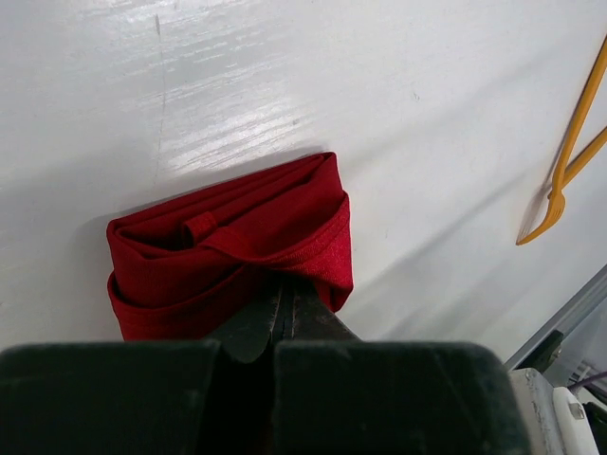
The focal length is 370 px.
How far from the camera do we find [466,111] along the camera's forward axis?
185mm

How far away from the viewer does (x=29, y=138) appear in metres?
0.089

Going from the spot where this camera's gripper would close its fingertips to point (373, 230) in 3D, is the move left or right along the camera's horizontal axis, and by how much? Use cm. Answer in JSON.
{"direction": "right", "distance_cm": 3.9}

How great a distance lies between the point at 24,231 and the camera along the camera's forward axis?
9.6 cm

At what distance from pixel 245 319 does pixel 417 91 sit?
0.407ft

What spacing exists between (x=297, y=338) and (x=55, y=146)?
0.077 metres

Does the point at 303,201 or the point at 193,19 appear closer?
the point at 193,19

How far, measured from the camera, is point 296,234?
0.125 metres

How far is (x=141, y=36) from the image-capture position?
93 millimetres

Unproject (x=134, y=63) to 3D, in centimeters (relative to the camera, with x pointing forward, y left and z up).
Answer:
(9.5, 4.4, 4.4)

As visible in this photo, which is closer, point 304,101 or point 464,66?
point 304,101

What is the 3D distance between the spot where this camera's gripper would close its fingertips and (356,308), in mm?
66

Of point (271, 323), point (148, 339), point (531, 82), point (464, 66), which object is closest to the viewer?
point (271, 323)

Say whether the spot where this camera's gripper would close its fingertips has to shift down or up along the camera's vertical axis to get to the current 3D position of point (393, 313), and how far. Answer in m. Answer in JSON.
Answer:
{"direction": "down", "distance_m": 0.033}

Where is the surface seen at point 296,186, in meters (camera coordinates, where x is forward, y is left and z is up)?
(0.133, 0.004, 0.017)

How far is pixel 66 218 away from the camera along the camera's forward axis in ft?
0.330

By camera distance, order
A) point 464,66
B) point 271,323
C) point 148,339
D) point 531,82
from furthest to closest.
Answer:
1. point 531,82
2. point 464,66
3. point 148,339
4. point 271,323

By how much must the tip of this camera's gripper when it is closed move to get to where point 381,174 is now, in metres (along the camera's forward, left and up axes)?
(0.019, -0.040, 0.042)

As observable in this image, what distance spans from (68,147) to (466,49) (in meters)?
0.163

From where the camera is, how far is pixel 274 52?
0.378 feet

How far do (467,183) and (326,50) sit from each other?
0.420 feet

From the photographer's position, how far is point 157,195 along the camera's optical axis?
4.44 inches

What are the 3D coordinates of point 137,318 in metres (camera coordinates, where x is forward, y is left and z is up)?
(0.108, 0.049, -0.025)

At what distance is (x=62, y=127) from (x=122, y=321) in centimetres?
5.7

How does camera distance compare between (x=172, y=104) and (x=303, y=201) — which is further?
(x=303, y=201)

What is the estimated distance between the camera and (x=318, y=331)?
0.082 metres

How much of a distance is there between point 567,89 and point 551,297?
0.277 m
